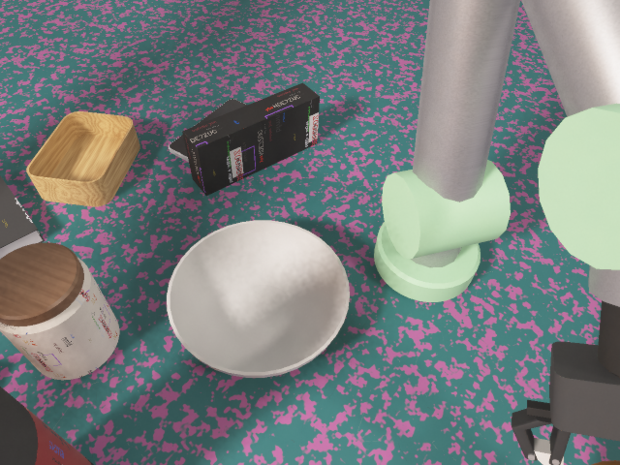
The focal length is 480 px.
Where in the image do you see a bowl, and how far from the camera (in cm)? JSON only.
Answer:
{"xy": [258, 298], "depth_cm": 51.9}

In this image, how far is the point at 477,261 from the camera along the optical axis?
523 mm

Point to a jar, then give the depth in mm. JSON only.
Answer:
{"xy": [55, 311], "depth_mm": 383}

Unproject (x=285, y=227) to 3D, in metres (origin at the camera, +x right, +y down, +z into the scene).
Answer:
(-0.027, -0.006, 0.526)

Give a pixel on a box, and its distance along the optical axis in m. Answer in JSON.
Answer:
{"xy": [252, 138], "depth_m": 0.600}

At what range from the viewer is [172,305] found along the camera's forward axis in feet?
1.520

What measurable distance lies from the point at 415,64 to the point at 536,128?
0.765 ft

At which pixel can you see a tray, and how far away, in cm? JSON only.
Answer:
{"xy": [84, 159], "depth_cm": 65.0}

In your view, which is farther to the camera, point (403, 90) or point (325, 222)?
point (403, 90)

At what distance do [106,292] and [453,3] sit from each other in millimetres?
436

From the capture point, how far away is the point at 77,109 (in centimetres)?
72.2

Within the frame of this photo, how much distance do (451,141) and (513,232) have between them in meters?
0.240

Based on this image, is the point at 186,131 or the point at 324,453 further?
the point at 186,131

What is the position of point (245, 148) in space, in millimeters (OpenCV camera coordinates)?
(-81, -106, 605)

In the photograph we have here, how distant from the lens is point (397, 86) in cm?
78.8

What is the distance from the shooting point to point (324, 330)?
1.569 ft

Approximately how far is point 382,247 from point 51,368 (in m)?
0.344

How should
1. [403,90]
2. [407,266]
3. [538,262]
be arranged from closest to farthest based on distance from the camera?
[407,266] < [538,262] < [403,90]

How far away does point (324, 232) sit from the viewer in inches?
23.06

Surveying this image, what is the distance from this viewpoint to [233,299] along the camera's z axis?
51.7 cm

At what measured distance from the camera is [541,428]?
445mm
